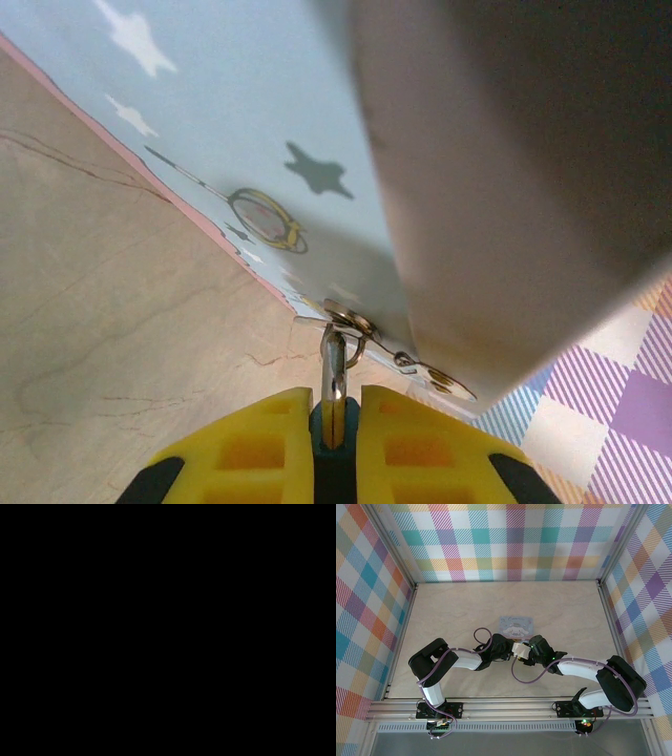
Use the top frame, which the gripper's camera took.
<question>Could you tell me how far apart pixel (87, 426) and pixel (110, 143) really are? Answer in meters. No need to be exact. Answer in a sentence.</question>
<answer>The distance of pixel (87, 426) from pixel (110, 143) is about 0.07 meters.</answer>
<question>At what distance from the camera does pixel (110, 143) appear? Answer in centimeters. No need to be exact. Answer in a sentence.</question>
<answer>Looking through the camera, pixel (110, 143) is about 7 centimeters away.</answer>
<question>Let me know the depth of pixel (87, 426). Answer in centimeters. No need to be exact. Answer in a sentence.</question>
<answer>The distance from the camera to pixel (87, 426) is 9 centimeters.</answer>
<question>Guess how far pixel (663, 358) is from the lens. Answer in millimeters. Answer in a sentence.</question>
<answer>In camera coordinates, pixel (663, 358) has a depth of 563 millimeters.</answer>
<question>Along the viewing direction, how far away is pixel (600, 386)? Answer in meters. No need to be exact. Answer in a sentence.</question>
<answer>The distance between the lens and pixel (600, 386) is 0.57 meters.</answer>
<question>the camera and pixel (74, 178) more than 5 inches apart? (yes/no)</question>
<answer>no</answer>
